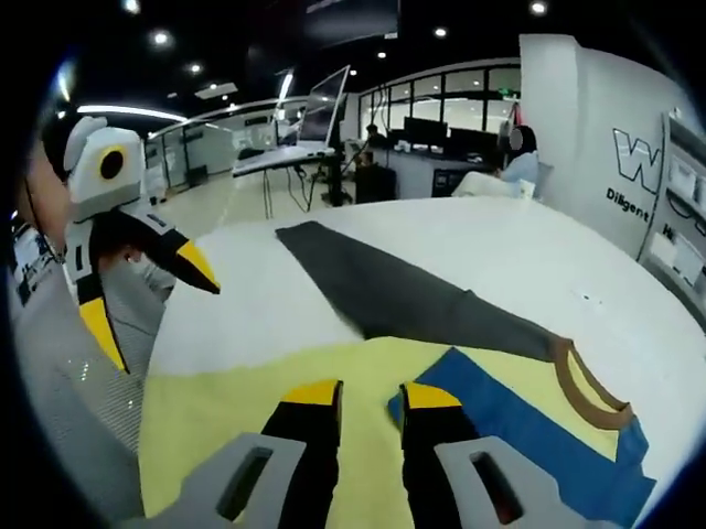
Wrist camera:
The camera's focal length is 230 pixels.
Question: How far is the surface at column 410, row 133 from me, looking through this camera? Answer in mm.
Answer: That's 2329 mm.

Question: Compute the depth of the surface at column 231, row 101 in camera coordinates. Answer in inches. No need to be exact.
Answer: Looks like 155 in.

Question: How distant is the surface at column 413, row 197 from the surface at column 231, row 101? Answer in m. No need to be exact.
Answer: About 5.61 m.

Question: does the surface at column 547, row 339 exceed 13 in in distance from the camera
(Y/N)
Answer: N.

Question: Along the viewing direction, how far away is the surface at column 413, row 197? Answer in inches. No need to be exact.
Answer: I'd estimate 89 in.

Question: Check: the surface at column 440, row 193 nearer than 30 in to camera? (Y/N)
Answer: N.

